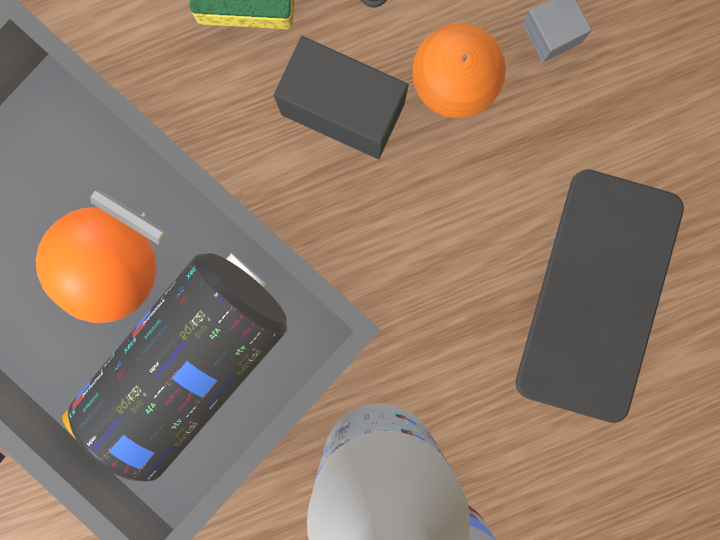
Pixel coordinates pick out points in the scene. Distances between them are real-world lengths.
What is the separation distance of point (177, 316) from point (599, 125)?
1.036 ft

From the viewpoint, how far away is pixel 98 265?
552 millimetres

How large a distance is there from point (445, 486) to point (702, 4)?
400mm

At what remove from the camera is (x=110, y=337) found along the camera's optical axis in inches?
24.46

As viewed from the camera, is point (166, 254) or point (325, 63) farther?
point (166, 254)

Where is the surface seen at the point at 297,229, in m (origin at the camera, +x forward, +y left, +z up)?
(0.628, 0.042, 0.027)

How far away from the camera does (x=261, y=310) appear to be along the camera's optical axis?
0.505 m

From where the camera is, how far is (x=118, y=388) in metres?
0.505

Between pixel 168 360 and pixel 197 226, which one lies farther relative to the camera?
pixel 197 226

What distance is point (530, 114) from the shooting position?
631mm

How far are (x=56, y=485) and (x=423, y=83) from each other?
0.330 metres

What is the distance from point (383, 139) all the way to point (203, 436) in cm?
22.9

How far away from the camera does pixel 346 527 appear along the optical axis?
1.290ft

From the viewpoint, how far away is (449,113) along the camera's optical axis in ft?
1.963

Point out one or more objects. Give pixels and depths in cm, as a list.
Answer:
- block (340,97): 57.1 cm

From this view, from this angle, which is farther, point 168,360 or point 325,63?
point 325,63

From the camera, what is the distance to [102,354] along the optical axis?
621mm

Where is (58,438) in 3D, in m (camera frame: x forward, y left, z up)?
(0.593, 0.192, -0.107)
